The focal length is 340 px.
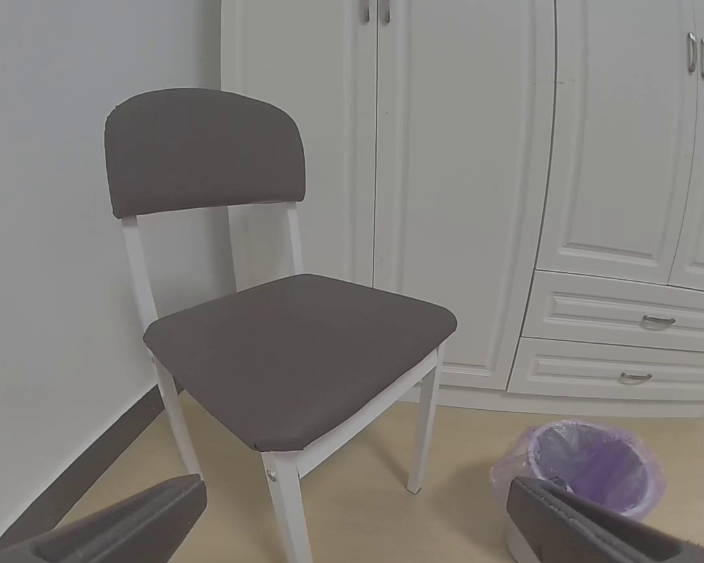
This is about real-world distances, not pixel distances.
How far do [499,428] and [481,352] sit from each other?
0.760 feet

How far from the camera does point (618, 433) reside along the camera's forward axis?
48.1 centimetres

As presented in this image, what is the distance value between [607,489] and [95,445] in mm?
1115

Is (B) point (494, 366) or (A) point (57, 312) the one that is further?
(B) point (494, 366)

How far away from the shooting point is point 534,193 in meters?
0.711

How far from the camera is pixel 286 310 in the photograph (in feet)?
1.740

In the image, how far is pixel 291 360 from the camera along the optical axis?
0.386 meters

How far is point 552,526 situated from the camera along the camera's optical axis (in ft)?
0.206

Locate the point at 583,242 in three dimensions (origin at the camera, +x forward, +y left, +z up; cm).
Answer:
(71.7, -55.8, 10.7)

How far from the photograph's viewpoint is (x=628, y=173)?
0.642 meters

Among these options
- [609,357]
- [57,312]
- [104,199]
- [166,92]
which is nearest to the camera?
[166,92]

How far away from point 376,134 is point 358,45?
0.214 metres

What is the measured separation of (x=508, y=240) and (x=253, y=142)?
0.596 metres

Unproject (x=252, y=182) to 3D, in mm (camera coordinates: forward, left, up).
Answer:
(602, 183, 185)

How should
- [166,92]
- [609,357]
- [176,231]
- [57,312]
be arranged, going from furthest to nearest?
[176,231], [609,357], [57,312], [166,92]

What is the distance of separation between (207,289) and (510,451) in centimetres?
101.5

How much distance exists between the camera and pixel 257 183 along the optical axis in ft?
2.005

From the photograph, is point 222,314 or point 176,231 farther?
point 176,231

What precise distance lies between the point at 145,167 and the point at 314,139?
425 mm

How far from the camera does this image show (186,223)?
3.226 ft

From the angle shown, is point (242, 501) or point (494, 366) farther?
point (494, 366)

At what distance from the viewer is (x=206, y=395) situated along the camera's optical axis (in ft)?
1.033

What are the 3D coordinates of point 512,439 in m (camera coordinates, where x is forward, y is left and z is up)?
(0.801, -0.442, -0.426)
